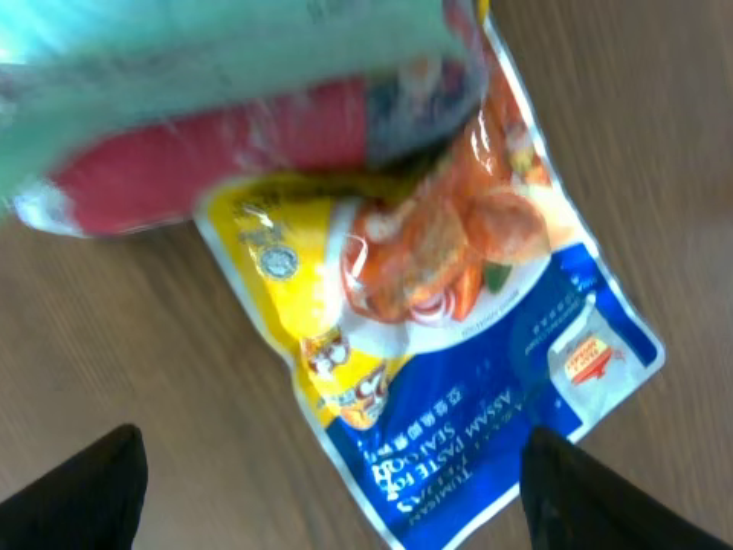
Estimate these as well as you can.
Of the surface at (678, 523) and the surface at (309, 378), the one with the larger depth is the surface at (309, 378).
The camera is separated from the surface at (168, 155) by 10 cm.
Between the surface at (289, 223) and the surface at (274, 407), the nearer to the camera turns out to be the surface at (289, 223).
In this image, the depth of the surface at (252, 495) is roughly 17 cm.
